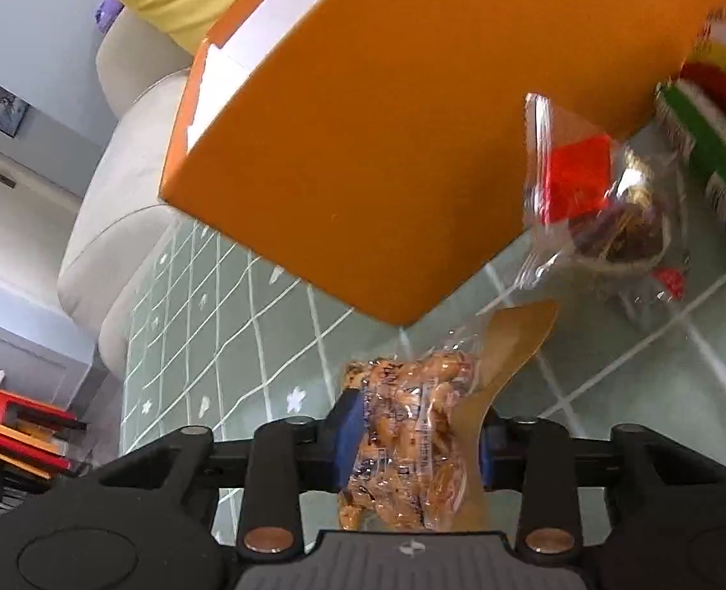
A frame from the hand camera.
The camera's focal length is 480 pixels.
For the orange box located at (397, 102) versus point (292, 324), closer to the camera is the orange box located at (397, 102).
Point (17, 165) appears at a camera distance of 217.8 cm.
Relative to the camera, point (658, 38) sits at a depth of 12.2 cm.
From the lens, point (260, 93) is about 11.4 cm away.
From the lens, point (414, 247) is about 16.5 cm away.
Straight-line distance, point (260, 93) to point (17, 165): 295.8 cm.
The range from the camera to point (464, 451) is 12.5 cm.
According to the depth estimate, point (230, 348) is 31.0 cm from the camera.
